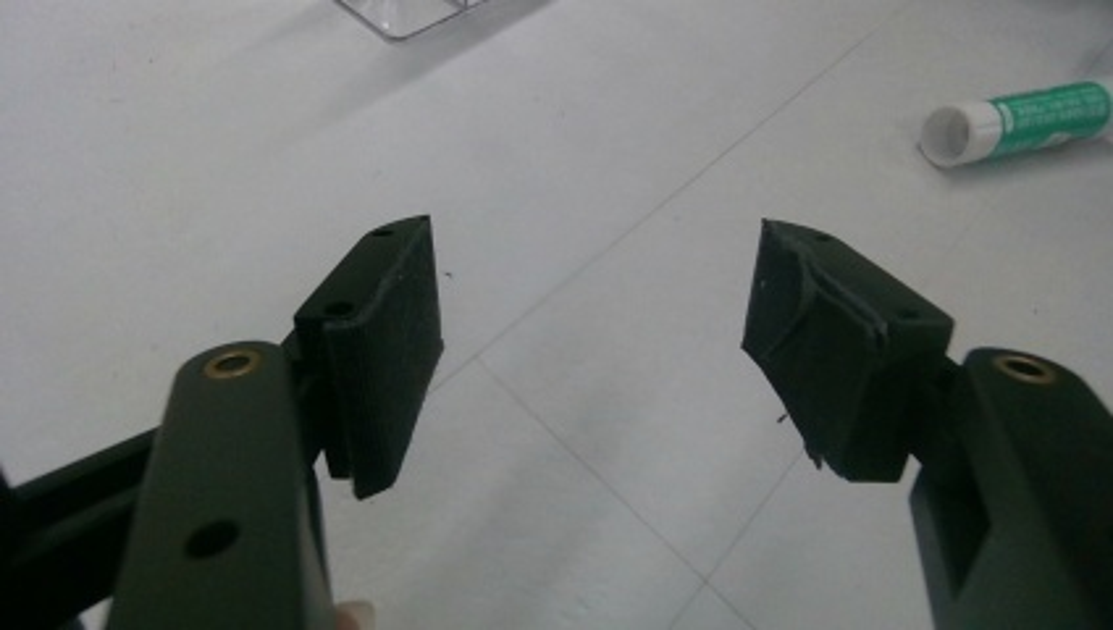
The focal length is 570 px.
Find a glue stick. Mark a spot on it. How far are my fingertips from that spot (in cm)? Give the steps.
Where the fingertips would meet: at (581, 290), depth ≈ 10.8 cm
Glue stick: at (1019, 122), depth ≈ 22.8 cm
Ahead = object depth − fingertip depth = 22.8 − 10.8 = 12.0 cm
Right of the fingertips ≈ 18.2 cm
Down from the fingertips ≈ -7.3 cm
Total distance = √(ahead² + right² + down²) = √(12.0² + 18.2² + (-7.3)²) = 23.0 cm
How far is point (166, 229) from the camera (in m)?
0.197
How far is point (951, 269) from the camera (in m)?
0.213
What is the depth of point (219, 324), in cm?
18.0
